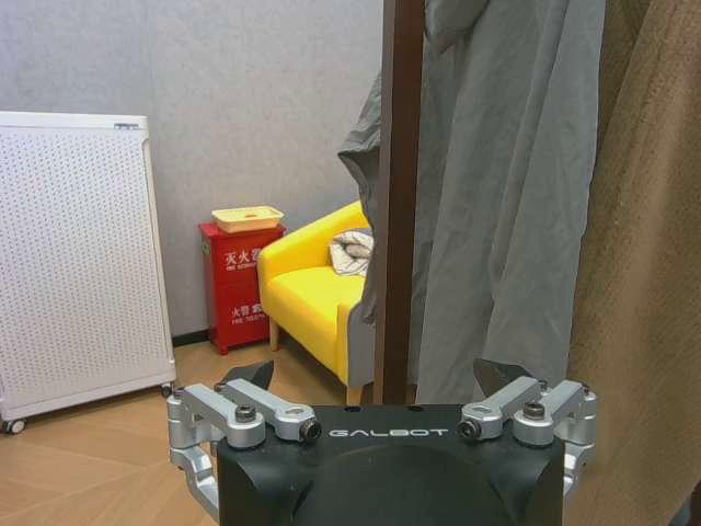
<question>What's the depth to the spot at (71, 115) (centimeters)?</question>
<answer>132.2 centimeters</answer>
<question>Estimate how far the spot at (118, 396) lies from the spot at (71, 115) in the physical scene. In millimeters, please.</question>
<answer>1042 millimeters</answer>
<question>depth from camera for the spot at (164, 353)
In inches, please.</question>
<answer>65.8 inches</answer>
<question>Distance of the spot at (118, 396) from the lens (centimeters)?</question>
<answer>168.7 centimeters</answer>
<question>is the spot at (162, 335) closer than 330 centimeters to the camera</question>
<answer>Yes</answer>
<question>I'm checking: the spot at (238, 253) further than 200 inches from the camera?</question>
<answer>No</answer>
